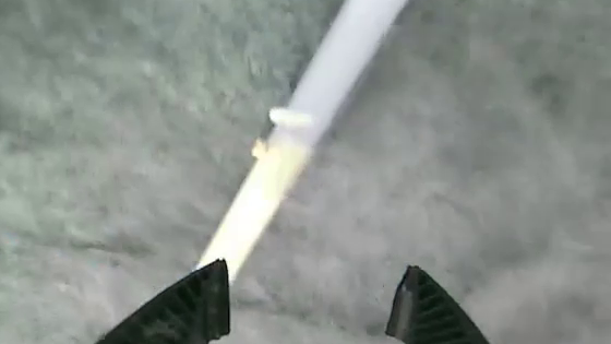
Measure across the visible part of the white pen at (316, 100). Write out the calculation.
Actual span ≈ 1.4 cm
Edge pixels: (296, 87), (336, 113)
Span in pixels = √((336 − 296)² + (113 − 87)²) = 48 px
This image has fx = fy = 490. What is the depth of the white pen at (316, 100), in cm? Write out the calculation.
Distance from the camera = focal length × actual span / span in pixels = 490 × 1.4 / 48 = 14.3 cm
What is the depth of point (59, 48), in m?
0.14
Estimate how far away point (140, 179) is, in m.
0.15
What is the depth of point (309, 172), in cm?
15.1
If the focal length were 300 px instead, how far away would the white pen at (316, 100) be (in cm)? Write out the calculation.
Distance from the camera = focal length × actual span / span in pixels = 300 × 1.4 / 48 = 8.8 cm
